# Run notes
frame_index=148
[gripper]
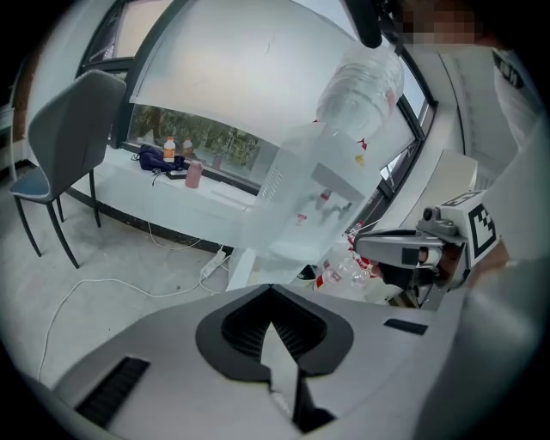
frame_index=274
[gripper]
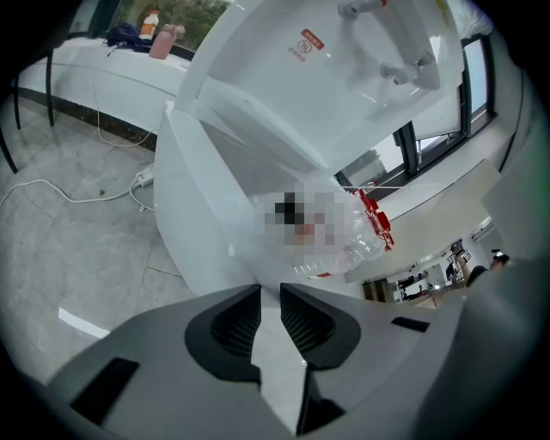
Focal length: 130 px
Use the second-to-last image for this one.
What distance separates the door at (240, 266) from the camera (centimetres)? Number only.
36.8
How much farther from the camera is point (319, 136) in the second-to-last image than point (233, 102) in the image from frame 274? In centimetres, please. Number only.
14.3
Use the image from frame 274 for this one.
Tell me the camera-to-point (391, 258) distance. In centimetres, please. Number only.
88.4
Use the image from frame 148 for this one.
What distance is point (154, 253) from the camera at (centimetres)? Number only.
58.1
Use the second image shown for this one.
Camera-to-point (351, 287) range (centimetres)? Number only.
113.4
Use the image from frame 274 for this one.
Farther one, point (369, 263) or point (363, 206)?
point (369, 263)
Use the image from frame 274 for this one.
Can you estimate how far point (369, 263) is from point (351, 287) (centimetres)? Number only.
32.2
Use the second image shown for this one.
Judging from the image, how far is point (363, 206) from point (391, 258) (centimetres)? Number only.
88.4
